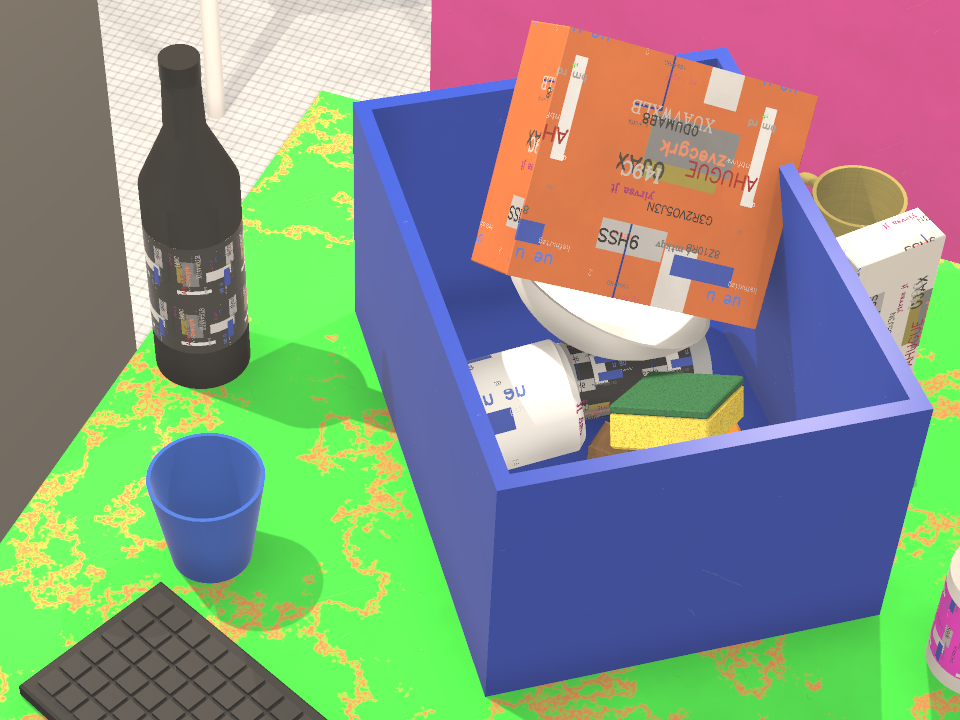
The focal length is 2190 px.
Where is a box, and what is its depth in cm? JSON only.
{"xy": [641, 176], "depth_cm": 157.0}
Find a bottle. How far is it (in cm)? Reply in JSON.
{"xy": [193, 237], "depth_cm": 162.6}
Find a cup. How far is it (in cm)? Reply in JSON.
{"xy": [204, 492], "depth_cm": 162.4}
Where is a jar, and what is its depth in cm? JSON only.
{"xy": [531, 402], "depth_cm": 158.9}
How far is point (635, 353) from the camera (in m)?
1.618
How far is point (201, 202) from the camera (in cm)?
160.8
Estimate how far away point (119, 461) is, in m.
1.685
